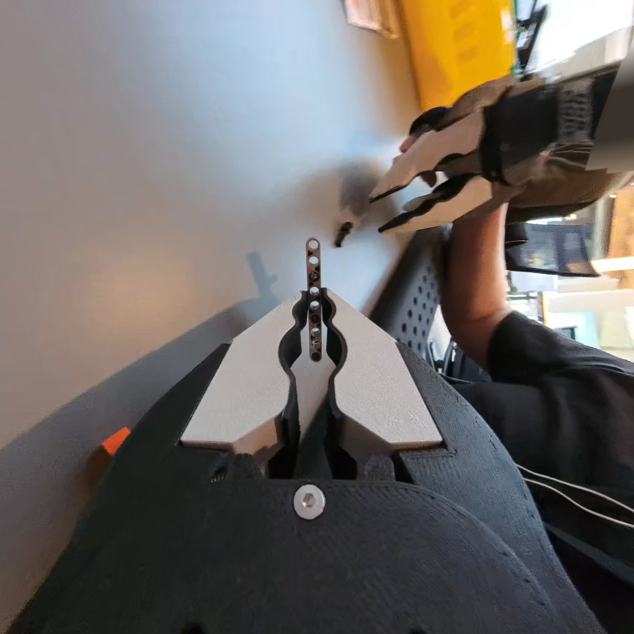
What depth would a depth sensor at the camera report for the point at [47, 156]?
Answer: 88 mm
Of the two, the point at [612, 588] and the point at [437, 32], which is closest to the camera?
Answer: the point at [612, 588]
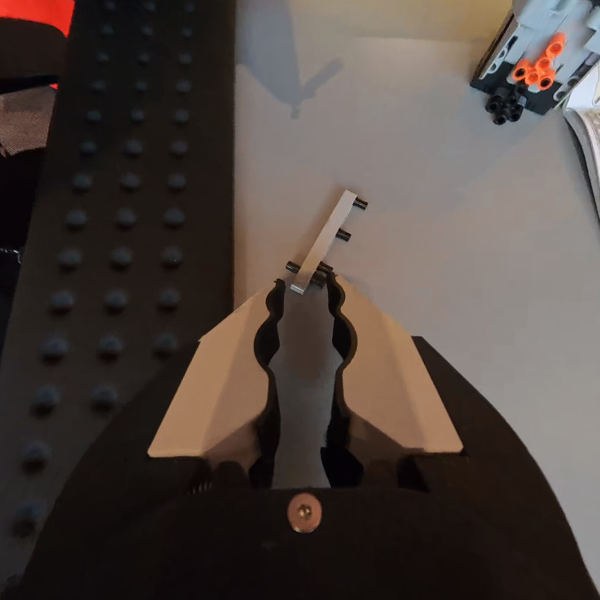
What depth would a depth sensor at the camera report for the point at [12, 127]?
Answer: 1021 mm
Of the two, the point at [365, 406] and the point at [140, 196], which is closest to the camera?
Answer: the point at [365, 406]
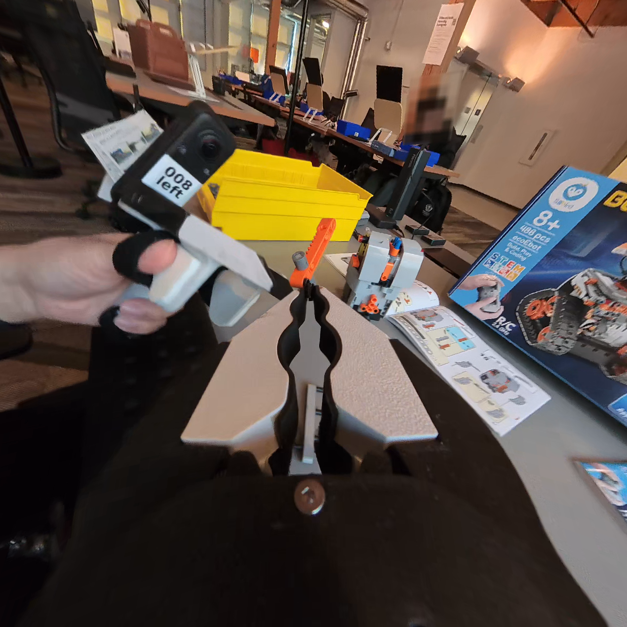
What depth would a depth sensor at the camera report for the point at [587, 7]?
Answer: 4633 mm
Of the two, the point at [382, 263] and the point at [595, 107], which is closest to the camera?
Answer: the point at [382, 263]
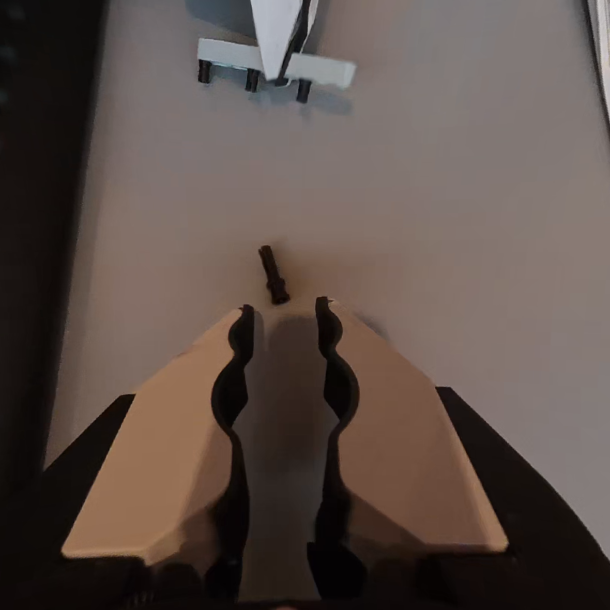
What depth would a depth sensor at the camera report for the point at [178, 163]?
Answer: 184 mm
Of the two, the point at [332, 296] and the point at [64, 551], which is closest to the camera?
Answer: the point at [64, 551]
